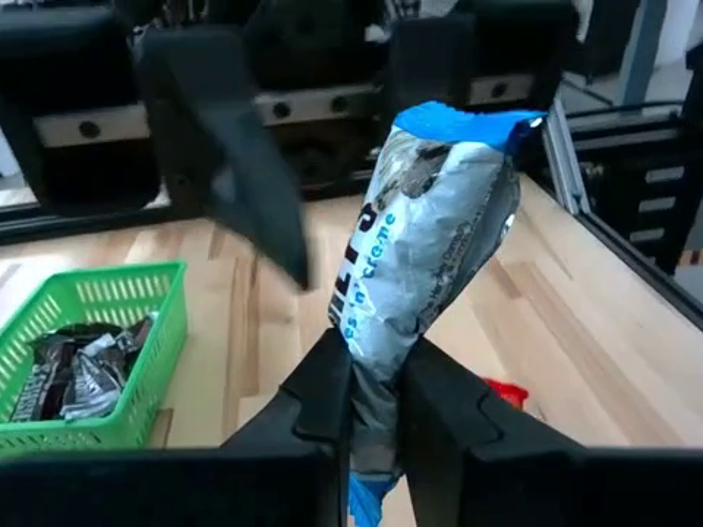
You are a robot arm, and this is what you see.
Between the surface at (169, 267) and the surface at (517, 84), the one lying at greater depth is the surface at (169, 267).
Relative to the camera, the surface at (631, 223) sits at a depth of 61 cm.
The surface at (574, 215) and the surface at (369, 303) are 45 cm apart.
Measured in 3D, the distance from the surface at (517, 84) to the surface at (223, 412) is 25 cm.
The distance from the surface at (66, 135) to the surface at (631, 223) is 65 cm.
In this photo, of the surface at (66, 135) and the surface at (574, 215), the one closer to the camera is the surface at (66, 135).
The z-distance from the camera to the surface at (369, 303) is 9 cm.
The camera depth at the surface at (223, 412) is 30 cm.
